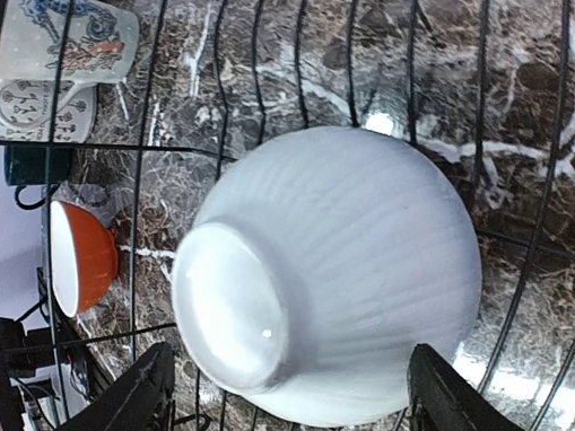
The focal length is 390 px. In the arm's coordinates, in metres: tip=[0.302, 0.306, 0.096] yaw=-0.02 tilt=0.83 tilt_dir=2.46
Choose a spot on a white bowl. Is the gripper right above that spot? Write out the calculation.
White bowl: pixel (327, 258)
Where the gripper would land: (291, 366)
Gap right in the picture ~ 0.004 m
Gap up in the picture ~ 0.028 m
Picture right, in the arm's axes = (cos(yaw), sin(yaw)) = (cos(-0.02), sin(-0.02)) = (1.000, -0.020)
Picture up, in the arm's axes = (-sin(yaw), cos(yaw)) = (0.020, 1.000)
Move = gap right * picture right + gap up * picture up = 0.004 * (1.000, -0.020) + 0.028 * (0.020, 1.000) = (0.005, 0.028) m
Target = tip + move = (0.302, 0.306) + (0.005, 0.028) = (0.307, 0.334) m
Length of the move = sqrt(0.005**2 + 0.028**2) = 0.028 m
Lined up (within 0.02 m)? 0.028 >= 0.02, so no
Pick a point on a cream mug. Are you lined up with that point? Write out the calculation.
Cream mug: pixel (101, 47)
Where the gripper would land: (291, 366)
Gap right in the picture ~ -0.259 m
Gap up in the picture ~ 0.164 m
Picture right, in the arm's axes = (cos(yaw), sin(yaw)) = (cos(-0.02), sin(-0.02)) = (1.000, -0.020)
Picture up, in the arm's axes = (-sin(yaw), cos(yaw)) = (0.020, 1.000)
Move = gap right * picture right + gap up * picture up = -0.259 * (1.000, -0.020) + 0.164 * (0.020, 1.000) = (-0.256, 0.169) m
Target = tip + move = (0.302, 0.306) + (-0.256, 0.169) = (0.046, 0.475) m
Length of the move = sqrt((-0.256)**2 + 0.169**2) = 0.307 m
Lined up (within 0.02 m)? 0.307 >= 0.02, so no
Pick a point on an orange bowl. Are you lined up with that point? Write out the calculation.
Orange bowl: pixel (83, 247)
Where the gripper would land: (291, 366)
Gap right in the picture ~ -0.278 m
Gap up in the picture ~ -0.012 m (as if seen from straight overhead; perspective puts the point's pixel above the landing spot)
Picture right, in the arm's axes = (cos(yaw), sin(yaw)) = (cos(-0.02), sin(-0.02)) = (1.000, -0.020)
Picture up, in the arm's axes = (-sin(yaw), cos(yaw)) = (0.020, 1.000)
Move = gap right * picture right + gap up * picture up = -0.278 * (1.000, -0.020) + (-0.012) * (0.020, 1.000) = (-0.278, -0.006) m
Target = tip + move = (0.302, 0.306) + (-0.278, -0.006) = (0.024, 0.300) m
Length of the move = sqrt((-0.278)**2 + (-0.006)**2) = 0.278 m
Lined up (within 0.02 m)? 0.278 >= 0.02, so no
